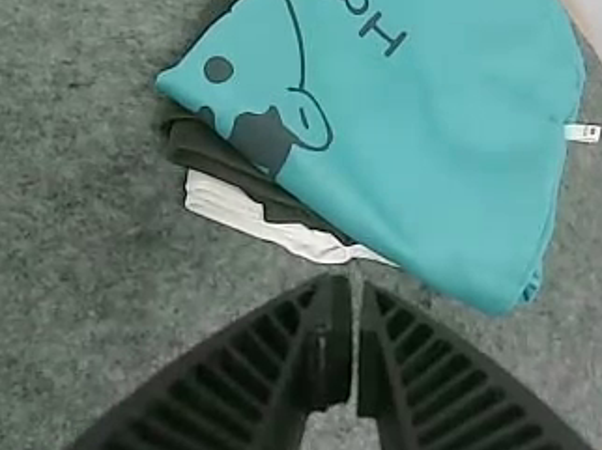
What is the true 3D distance from the spot at (83,309) to the folded teal shirt at (389,96)? Round it. -> 0.13 m
What distance is the folded teal shirt at (389,96) from the camera at? Round it. -> 0.31 m
Give me the range from the camera to the spot at (472,140). Round it. -> 0.32 m
dist the spot at (432,81) to the spot at (107,234)? Round it. -> 0.13 m
how far away is the spot at (85,204) from the spot at (92,385)
Round it. -> 0.06 m
